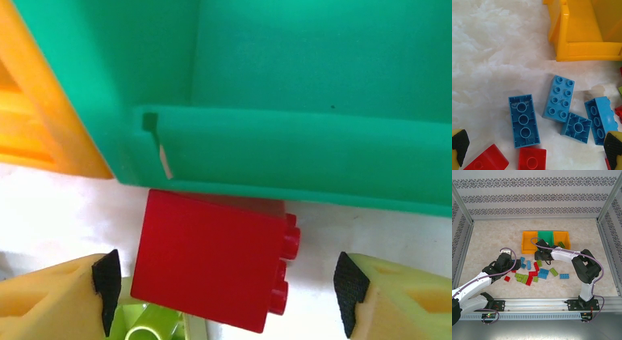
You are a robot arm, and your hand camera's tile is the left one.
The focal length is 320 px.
Question: Along the hand's own axes, what displacement gets it to the red lego at pixel [208, 251]?
Answer: left by 0.5 cm, up by 1.0 cm, back by 0.3 cm

